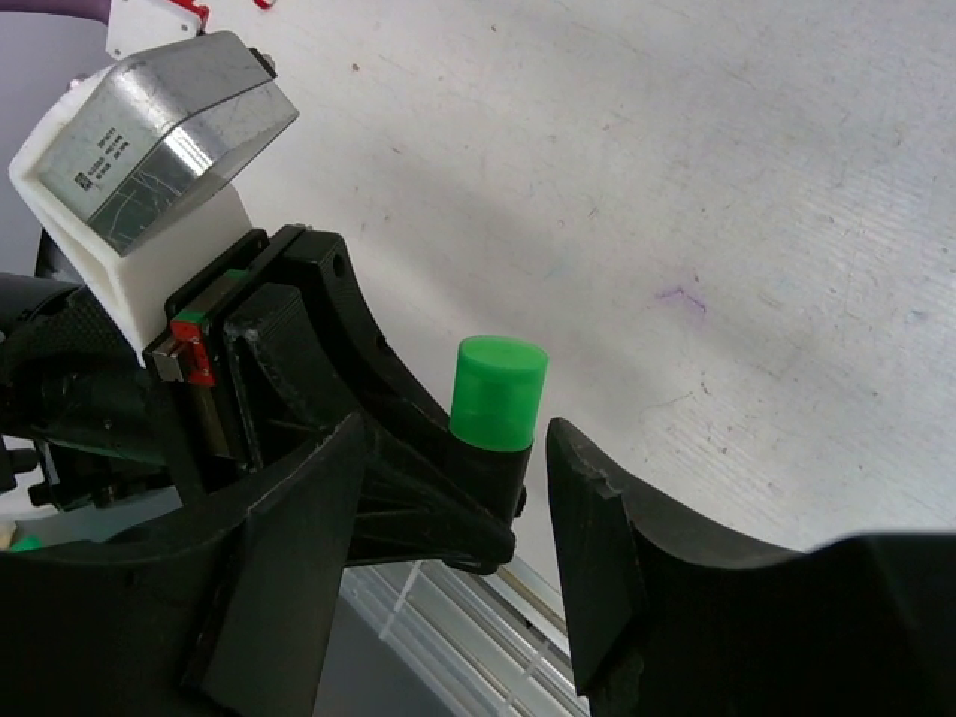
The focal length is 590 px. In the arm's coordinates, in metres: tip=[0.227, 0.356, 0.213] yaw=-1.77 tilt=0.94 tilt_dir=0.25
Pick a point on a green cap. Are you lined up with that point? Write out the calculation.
Green cap: at (499, 377)
Going straight down, the gripper lands at: (507, 417)
Offset right in the picture: about 0.001 m
Offset up in the picture: about 0.012 m
Picture right, in the arm's axes = (cos(yaw), sin(yaw)) = (cos(-1.77), sin(-1.77)) = (-0.198, -0.980)
Picture up, in the arm's axes = (-sin(yaw), cos(yaw)) = (0.980, -0.198)
Move = offset right * picture right + offset up * picture up = 0.001 * (-0.198, -0.980) + 0.012 * (0.980, -0.198) = (0.012, -0.003) m
Target = tip + move = (0.227, 0.356) + (0.012, -0.003) = (0.239, 0.353) m
Distance to move = sqrt(0.012^2 + (-0.003)^2) = 0.012 m
Lined up (within 0.02 m)? 0.012 < 0.02, so yes
